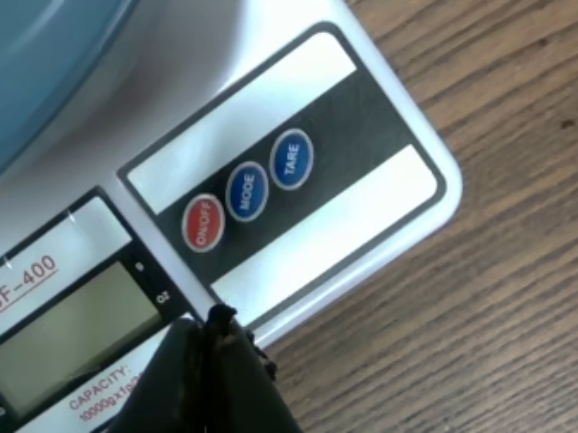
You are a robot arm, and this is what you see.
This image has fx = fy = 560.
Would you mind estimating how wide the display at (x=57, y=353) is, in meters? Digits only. 0.022
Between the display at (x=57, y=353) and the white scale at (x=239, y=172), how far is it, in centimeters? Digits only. 7.1
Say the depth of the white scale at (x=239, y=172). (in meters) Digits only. 0.146
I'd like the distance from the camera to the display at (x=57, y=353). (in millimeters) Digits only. 154
